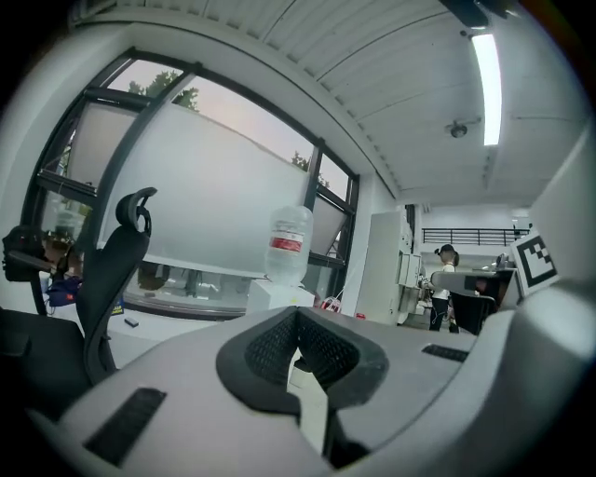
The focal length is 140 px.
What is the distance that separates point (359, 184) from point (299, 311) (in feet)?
8.488

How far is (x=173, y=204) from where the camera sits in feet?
2.720

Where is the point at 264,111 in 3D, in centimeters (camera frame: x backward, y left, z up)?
(-124.5, 37.9, 142.5)

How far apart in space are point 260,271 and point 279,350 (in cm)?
127.1

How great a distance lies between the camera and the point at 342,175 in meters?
2.163

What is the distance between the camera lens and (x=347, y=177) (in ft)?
7.458

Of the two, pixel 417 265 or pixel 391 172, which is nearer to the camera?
pixel 417 265

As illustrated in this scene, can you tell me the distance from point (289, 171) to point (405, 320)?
3.267 m

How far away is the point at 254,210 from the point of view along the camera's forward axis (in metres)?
1.230

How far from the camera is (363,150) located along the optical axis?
175.9cm

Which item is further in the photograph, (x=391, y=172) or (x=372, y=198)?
(x=391, y=172)

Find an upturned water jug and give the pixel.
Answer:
[290,244]

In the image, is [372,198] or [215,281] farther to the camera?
[372,198]

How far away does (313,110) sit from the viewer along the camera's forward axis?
1310mm

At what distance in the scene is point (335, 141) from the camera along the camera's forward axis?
1.711 m

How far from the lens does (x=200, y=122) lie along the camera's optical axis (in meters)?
0.865

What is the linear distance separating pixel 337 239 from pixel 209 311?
73.66 inches

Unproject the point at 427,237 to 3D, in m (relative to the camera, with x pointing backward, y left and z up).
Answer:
(-6.144, -7.177, 0.045)
